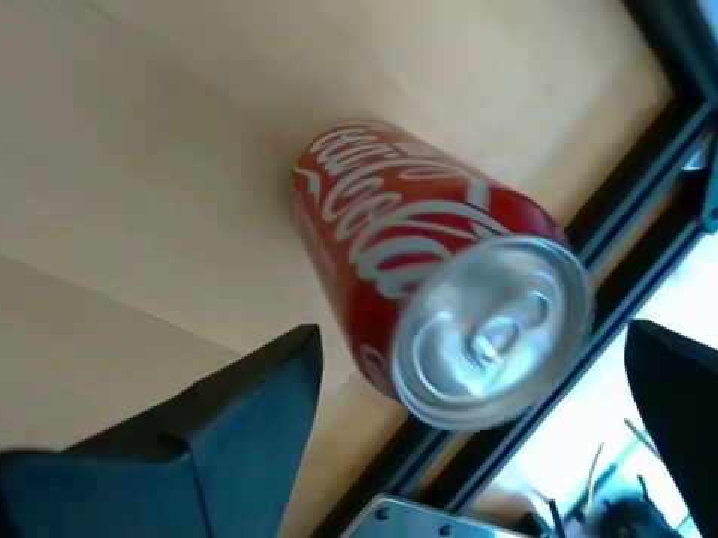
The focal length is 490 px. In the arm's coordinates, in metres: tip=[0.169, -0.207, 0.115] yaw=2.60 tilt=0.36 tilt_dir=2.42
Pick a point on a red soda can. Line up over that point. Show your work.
Red soda can: pixel (433, 316)
Spot straight below the gripper: (469, 341)
Offset right in the picture ≈ -0.009 m
Offset up in the picture ≈ 0.009 m
Picture right, in the arm's axes = (cos(yaw), sin(yaw)) = (cos(2.60), sin(2.60)) = (-0.857, 0.516)
Picture up, in the arm's axes = (-sin(yaw), cos(yaw)) = (-0.516, -0.857)
Move = offset right * picture right + offset up * picture up = -0.009 * (-0.857, 0.516) + 0.009 * (-0.516, -0.857) = (0.003, -0.012) m
Target = tip + move = (0.169, -0.207) + (0.003, -0.012) = (0.172, -0.219) m
Length of the move = sqrt(0.003^2 + (-0.012)^2) = 0.012 m
Lined up before moving (within 0.02 m)? 0.012 < 0.02, so yes
